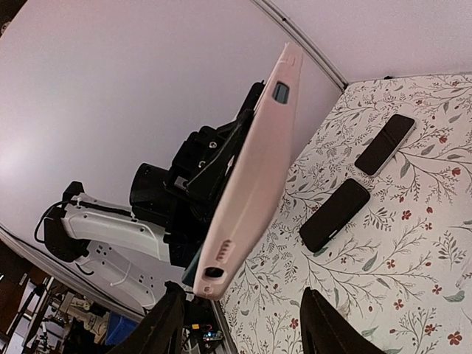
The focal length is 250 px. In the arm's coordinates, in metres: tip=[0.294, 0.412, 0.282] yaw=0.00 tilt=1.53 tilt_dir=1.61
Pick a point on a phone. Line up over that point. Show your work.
Phone: at (348, 199)
Spot straight below the gripper: below the picture
Gap right in the picture: about 0.023 m
Gap up in the picture: about 0.294 m
Picture right, in the arm's axes = (cos(yaw), sin(yaw)) = (cos(0.00), sin(0.00)) = (1.000, 0.000)
Picture up, in the arm's axes = (-sin(yaw), cos(yaw)) = (0.000, 1.000)
Move = gap right * picture right + gap up * picture up = 0.023 * (1.000, 0.000) + 0.294 * (0.000, 1.000) = (0.023, 0.294) m
Goal = tip + move = (0.294, 0.412) + (0.023, 0.294) = (0.317, 0.706) m
Distance to move = sqrt(0.023^2 + 0.294^2) = 0.295 m
Already lined up (within 0.02 m)? 0.295 >= 0.02, so no
